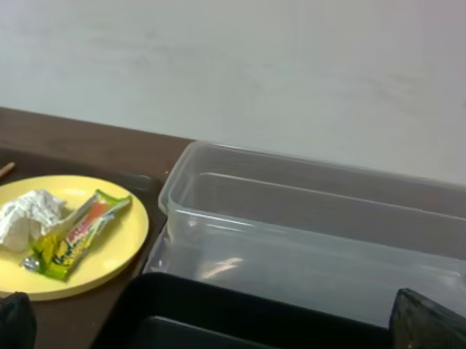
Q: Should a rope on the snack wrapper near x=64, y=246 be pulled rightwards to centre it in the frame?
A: yes
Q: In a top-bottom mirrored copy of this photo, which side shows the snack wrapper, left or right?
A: left
